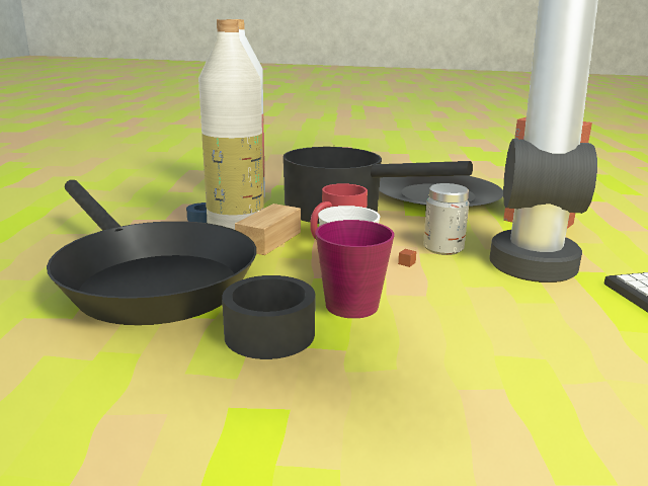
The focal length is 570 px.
is the point at column 274, row 315 nearer to camera compared to the block near column 270, row 227
a: Yes
b: No
=> a: Yes
the camera and the pan near column 148, row 266 less than 30 cm apart?
a: Yes
b: No
=> b: No
From where the camera sits, does the point at column 251, row 337 lie nearer than the bottle near column 231, row 130?
a: No
b: Yes
=> b: Yes
hey which is further back, the point at column 530, row 184 or the point at column 309, row 212
a: the point at column 309, row 212
b: the point at column 530, row 184
=> a: the point at column 309, row 212
For this image, determine the depth of the point at column 511, row 204.
a: 74.4 cm
b: 46.6 cm
c: 189.9 cm
d: 118.9 cm
=> a: 74.4 cm
